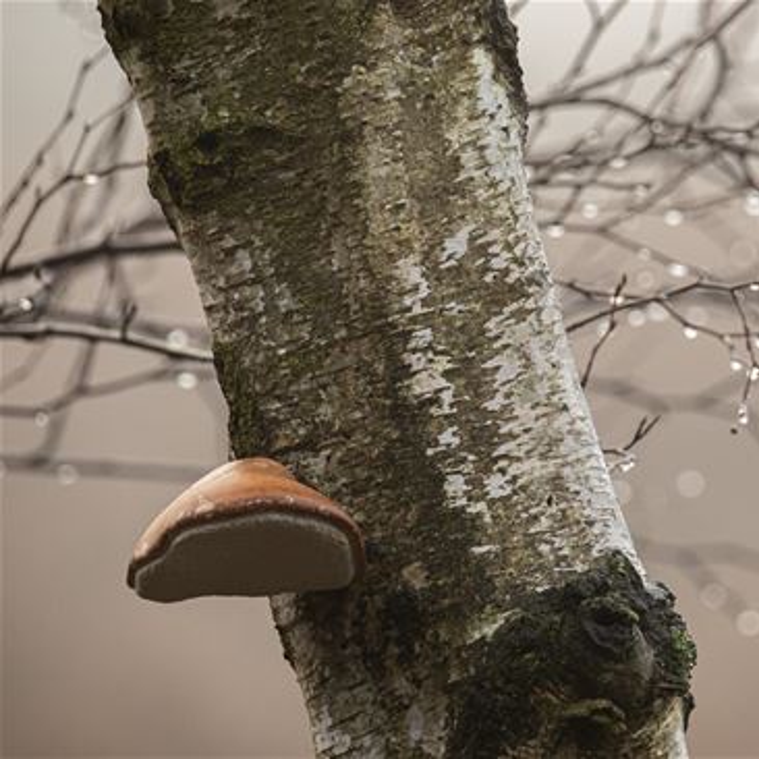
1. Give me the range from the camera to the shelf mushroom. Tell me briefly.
About 118 centimetres.
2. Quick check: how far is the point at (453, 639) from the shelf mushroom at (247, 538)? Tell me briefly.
That's roughly 13 centimetres.
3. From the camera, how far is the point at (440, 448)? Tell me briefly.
It's roughly 120 centimetres from the lens.
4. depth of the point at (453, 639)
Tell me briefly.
117 centimetres, roughly.
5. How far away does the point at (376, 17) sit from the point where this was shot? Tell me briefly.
128 centimetres from the camera.
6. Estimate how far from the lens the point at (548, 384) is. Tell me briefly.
The point at (548, 384) sits about 124 centimetres away.
